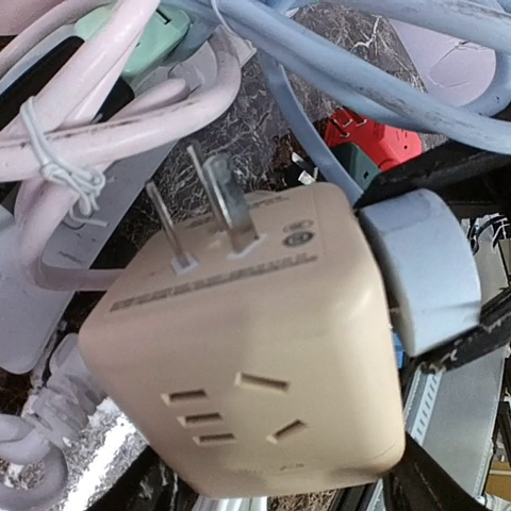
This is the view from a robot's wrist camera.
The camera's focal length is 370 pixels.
The end-effector-frame vertical offset from the gripper line to the cream cube socket at pixel (x=248, y=361) comes out to 5.1 cm up.
The end-effector-frame vertical offset from the gripper line to the white power strip at pixel (x=7, y=318) comes out to 1.8 cm up.
The side of the gripper that the white power strip at pixel (x=7, y=318) is on is the left.
Taken left-right from the claw, the cream cube socket at pixel (x=248, y=361) is located 0.8 cm left.
The axial distance from the jaws to the white power strip at pixel (x=7, y=318) is 3.1 cm.
